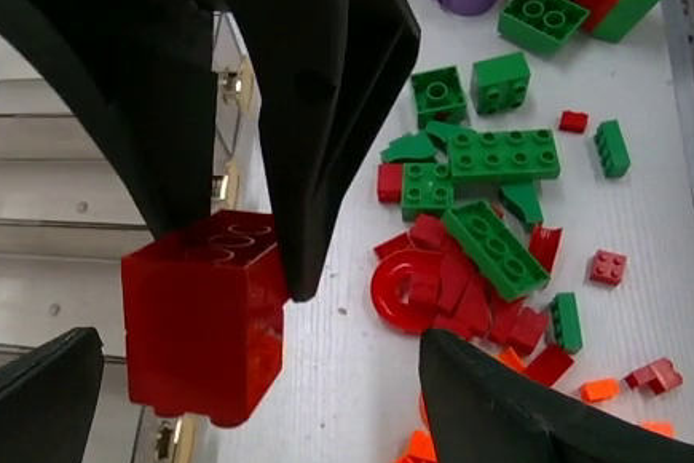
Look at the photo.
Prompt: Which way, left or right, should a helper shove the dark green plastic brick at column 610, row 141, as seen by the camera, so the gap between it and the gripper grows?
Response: Right

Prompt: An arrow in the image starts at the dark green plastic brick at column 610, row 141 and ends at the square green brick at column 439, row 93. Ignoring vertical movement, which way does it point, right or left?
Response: Left

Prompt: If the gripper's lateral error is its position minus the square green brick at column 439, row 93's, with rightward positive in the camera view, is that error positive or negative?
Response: Negative

